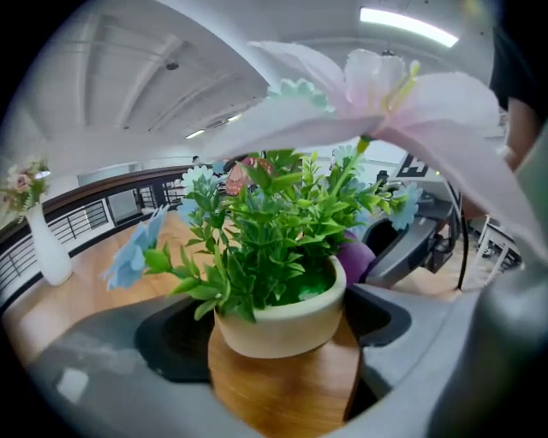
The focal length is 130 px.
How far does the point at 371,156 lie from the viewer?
3.481m

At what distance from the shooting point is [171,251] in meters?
0.245

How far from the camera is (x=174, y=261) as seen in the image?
217 mm

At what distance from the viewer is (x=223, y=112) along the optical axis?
12.057 ft

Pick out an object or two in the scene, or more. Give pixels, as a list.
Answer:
- wooden table (282, 398)
- potted plant (265, 248)
- white vase (44, 248)
- cream pot (282, 318)
